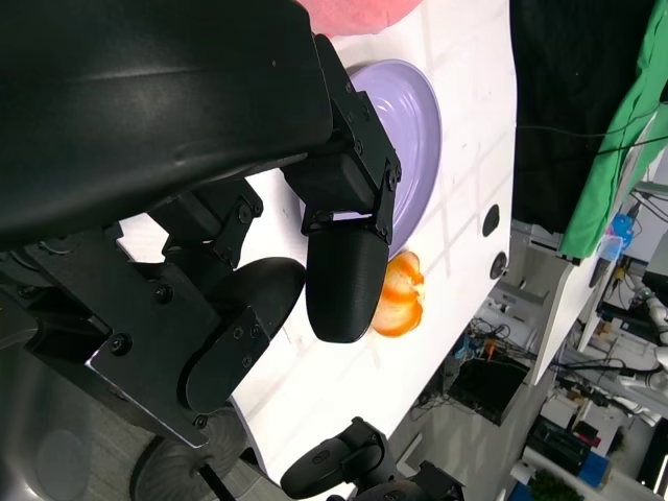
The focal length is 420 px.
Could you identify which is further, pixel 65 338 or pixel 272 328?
pixel 272 328

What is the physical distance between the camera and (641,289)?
2.214 m

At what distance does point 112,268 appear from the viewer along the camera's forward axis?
0.255 ft

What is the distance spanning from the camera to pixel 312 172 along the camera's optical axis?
12.9 centimetres

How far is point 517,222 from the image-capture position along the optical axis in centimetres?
108.2

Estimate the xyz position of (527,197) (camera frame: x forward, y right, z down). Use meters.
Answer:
(1.006, 0.459, -0.129)

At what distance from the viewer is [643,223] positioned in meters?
1.578

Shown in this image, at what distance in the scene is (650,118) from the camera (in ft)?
3.077

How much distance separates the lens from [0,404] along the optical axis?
31.8cm

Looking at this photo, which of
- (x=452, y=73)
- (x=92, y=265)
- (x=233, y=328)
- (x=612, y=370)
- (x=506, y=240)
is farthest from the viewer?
(x=612, y=370)

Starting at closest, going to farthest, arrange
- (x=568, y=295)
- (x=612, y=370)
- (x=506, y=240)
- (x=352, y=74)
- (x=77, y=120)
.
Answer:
1. (x=77, y=120)
2. (x=352, y=74)
3. (x=506, y=240)
4. (x=568, y=295)
5. (x=612, y=370)

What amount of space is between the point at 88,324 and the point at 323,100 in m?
0.068

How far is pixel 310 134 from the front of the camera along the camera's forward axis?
0.093 meters

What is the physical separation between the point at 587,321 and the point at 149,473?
8.708ft

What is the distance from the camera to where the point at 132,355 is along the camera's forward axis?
0.082 m

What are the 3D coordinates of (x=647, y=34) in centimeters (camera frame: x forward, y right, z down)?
(68.1, 51.1, -35.9)

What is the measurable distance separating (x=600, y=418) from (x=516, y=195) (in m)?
4.548

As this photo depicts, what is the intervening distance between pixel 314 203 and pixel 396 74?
0.899 feet

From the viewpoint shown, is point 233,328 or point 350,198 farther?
point 350,198

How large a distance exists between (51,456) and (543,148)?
3.176 ft

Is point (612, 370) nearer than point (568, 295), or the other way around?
point (568, 295)

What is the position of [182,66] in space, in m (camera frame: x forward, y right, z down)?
(0.061, -0.023, -0.027)

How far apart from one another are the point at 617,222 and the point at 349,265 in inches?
57.72
